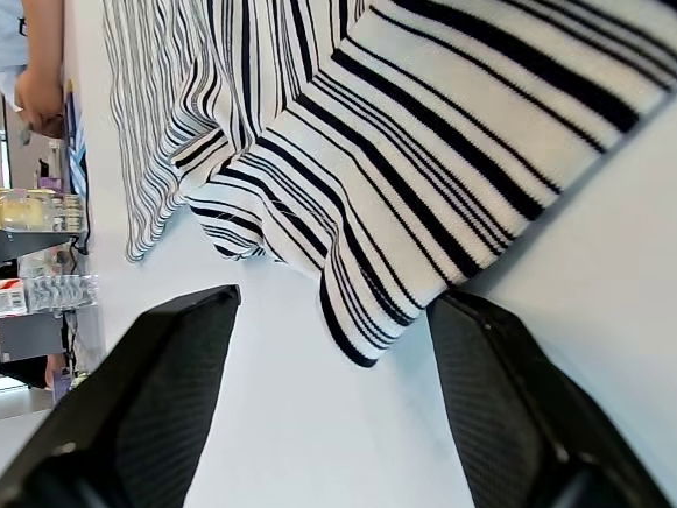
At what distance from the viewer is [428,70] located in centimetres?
8.5

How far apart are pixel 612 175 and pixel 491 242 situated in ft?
0.082

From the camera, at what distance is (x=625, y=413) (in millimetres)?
69

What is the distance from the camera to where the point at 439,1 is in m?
0.083

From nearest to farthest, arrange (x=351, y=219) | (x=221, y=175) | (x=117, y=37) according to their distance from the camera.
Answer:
(x=351, y=219) → (x=221, y=175) → (x=117, y=37)

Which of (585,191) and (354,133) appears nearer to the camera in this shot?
(585,191)

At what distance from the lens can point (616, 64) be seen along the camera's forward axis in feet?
0.226

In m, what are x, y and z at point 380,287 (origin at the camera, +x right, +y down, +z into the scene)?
(0.011, 0.009, 0.091)

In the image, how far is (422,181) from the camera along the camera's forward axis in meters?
0.086

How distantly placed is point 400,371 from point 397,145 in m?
0.066

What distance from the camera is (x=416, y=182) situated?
0.087m

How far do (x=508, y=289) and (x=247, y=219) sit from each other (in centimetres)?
10.6

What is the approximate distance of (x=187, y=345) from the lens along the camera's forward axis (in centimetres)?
6.9

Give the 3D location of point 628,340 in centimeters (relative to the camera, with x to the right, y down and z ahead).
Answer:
(5.8, 1.7, 6.9)

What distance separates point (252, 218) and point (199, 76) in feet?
0.329

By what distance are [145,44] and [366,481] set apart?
322 millimetres

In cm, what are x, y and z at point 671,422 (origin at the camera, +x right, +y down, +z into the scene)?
(6.5, 3.3, 6.5)

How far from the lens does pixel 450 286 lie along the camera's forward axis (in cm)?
8.3

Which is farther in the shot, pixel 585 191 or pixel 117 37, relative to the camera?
pixel 117 37

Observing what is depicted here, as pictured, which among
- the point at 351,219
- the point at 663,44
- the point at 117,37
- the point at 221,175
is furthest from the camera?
the point at 117,37

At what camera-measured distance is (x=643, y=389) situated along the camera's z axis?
0.068m

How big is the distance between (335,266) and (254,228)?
58 millimetres

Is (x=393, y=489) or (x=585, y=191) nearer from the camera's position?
(x=585, y=191)
